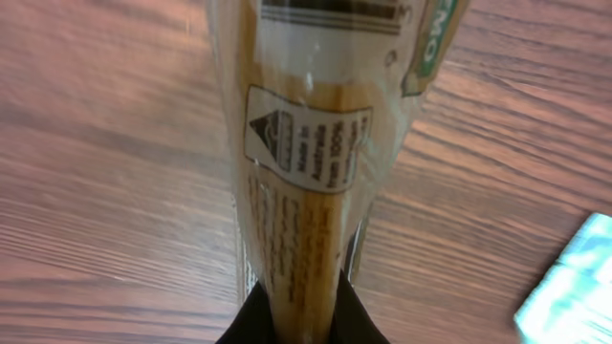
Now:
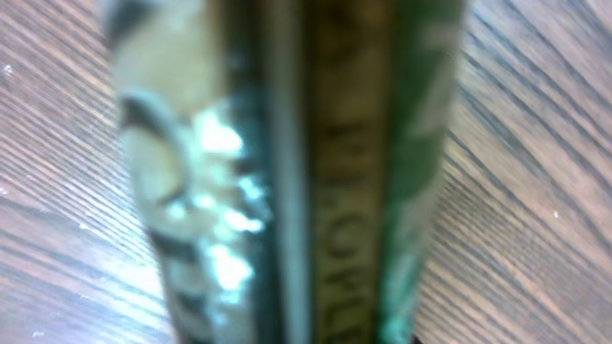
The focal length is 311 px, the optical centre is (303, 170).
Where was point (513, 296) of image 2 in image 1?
[396, 211]
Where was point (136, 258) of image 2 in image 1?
[162, 288]
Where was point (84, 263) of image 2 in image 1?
[132, 306]
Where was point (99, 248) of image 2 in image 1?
[137, 291]
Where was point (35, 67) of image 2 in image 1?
[68, 191]
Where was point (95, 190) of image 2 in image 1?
[122, 251]
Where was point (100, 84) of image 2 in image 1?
[105, 185]
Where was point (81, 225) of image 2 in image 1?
[121, 279]
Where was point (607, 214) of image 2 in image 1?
[408, 138]
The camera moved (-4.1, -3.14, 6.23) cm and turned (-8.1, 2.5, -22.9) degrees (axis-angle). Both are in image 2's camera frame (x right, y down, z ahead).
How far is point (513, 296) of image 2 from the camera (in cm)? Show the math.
Match in image 1: (396, 211)
Lens distortion: small
Corrected for the turn = (396, 211) rotated by (8.1, -2.5, 22.9) degrees = (366, 197)
Parallax in x = 366 - 513 = -147 px
Pixels from centre = 366 - 303 = 63 px
Depth = (focal length * move right - pixels from centre * move ahead) / parallax = (311 * (-4.1) - 63 * 6.23) / (-147) = (-1275.1 - 392.49) / (-147) = -1667.59 / (-147) = 11.3 cm
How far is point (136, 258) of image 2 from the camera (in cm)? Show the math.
Match in image 1: (162, 288)
Lens distortion: small
Corrected for the turn = (162, 288) rotated by (8.1, -2.5, 22.9) degrees = (124, 178)
Parallax in y = 178 - 258 = -80 px
Pixels from centre = 178 - 170 = 8 px
Depth = (focal length * move down - pixels from centre * move ahead) / parallax = (311 * (-3.14) - 8 * 6.23) / (-80) = (-976.54 - 49.84) / (-80) = -1026.38 / (-80) = 12.8 cm
